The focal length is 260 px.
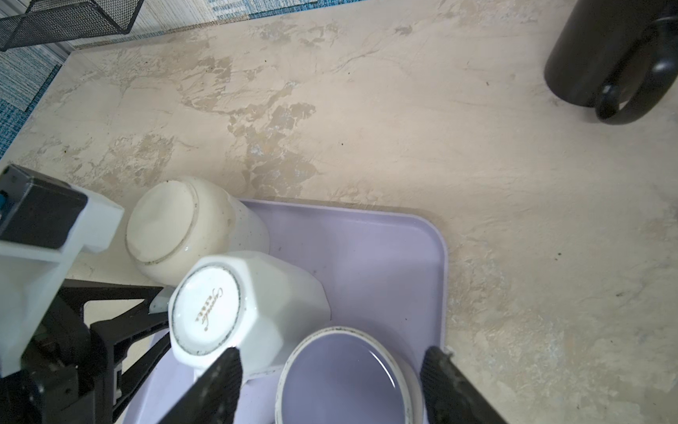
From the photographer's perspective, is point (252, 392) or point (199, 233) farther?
point (252, 392)

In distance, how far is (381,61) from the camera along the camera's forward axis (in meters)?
0.338

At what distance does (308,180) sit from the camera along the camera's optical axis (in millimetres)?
300

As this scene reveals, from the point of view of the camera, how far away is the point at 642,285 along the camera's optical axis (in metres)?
0.198

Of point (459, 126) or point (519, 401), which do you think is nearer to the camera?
point (519, 401)

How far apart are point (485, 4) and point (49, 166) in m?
0.700

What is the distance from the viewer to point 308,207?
10.82 inches

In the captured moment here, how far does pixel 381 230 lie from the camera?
25.5 cm

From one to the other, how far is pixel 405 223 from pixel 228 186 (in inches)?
8.49

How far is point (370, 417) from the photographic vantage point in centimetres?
13.3

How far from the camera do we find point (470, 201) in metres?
0.249

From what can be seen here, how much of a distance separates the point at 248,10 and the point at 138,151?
0.293m

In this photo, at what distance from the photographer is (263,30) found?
426mm

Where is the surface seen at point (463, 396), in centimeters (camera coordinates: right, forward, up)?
(3.3, 7.1, -4.6)

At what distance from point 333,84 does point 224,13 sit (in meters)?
0.301

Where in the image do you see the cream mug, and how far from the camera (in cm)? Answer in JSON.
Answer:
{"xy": [187, 226], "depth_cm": 19.4}

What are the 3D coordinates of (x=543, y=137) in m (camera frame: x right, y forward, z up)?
(0.191, 0.254, 0.065)

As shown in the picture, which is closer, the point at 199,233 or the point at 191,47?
the point at 199,233
